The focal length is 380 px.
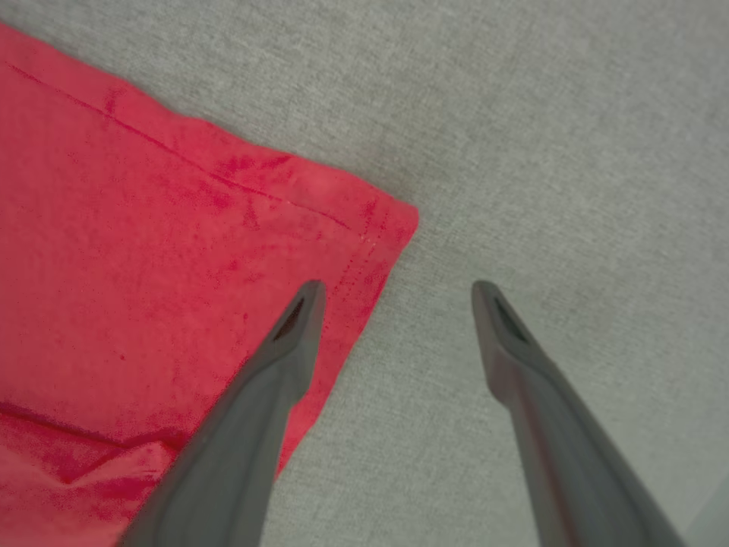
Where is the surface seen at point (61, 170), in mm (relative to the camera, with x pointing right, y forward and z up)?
(-103, 131, 35)

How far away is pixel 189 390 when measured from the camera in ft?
0.504

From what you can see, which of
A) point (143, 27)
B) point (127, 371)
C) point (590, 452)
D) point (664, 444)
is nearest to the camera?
point (590, 452)

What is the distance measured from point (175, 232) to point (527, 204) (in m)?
0.134

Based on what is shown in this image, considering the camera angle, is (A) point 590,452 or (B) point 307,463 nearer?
(A) point 590,452

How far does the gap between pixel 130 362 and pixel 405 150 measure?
0.435 ft

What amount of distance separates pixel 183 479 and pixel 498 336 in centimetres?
6.6

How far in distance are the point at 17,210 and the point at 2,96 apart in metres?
0.037

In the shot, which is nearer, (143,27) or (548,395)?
(548,395)

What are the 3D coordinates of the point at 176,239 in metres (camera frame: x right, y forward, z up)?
(-0.068, 0.139, 0.012)

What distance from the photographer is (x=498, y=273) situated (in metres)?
0.152

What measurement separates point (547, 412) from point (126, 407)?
0.157m

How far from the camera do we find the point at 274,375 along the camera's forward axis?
0.078 m

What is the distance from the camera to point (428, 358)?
0.160m

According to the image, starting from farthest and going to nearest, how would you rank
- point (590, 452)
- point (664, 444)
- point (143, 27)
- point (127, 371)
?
point (664, 444), point (127, 371), point (143, 27), point (590, 452)

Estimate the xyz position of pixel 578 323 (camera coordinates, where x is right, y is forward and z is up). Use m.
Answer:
(0.096, 0.160, -0.022)

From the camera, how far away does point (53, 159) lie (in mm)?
129

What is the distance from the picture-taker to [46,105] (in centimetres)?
12.5

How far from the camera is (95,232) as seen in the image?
136 mm

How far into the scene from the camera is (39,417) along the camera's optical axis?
15.2cm

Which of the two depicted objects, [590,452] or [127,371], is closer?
[590,452]

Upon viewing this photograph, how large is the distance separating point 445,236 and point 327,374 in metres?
0.074

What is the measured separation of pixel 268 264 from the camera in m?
0.143
